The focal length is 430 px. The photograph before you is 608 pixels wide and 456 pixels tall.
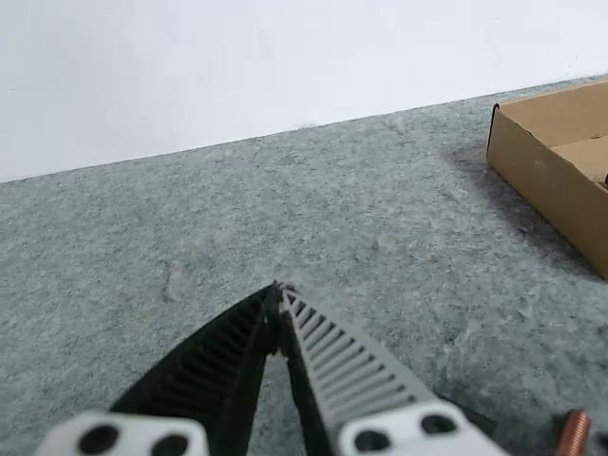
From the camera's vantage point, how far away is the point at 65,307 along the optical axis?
0.976 ft

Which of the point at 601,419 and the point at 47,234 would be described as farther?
the point at 47,234

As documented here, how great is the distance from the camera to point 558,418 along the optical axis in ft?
0.625

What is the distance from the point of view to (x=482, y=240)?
0.284 m

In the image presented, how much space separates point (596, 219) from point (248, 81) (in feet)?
1.033

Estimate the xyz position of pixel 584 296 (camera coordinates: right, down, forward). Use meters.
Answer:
(0.155, 0.036, 0.238)

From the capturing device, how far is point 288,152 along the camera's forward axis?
0.420 m

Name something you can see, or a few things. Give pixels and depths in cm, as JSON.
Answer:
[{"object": "box wall", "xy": [547, 185], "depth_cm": 28.0}]

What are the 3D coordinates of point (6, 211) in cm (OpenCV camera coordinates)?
(-28.9, -1.9, 41.7)

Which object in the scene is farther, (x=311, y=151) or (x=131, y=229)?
(x=311, y=151)

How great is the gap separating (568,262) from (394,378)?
0.732 ft

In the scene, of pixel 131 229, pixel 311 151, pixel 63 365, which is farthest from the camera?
pixel 311 151

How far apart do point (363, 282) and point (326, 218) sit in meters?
0.074

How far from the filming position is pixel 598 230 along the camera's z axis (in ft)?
0.799

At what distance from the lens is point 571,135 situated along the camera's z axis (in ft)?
1.148

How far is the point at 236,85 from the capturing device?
42.2cm

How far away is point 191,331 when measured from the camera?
0.859 ft

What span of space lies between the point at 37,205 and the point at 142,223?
5.22 inches
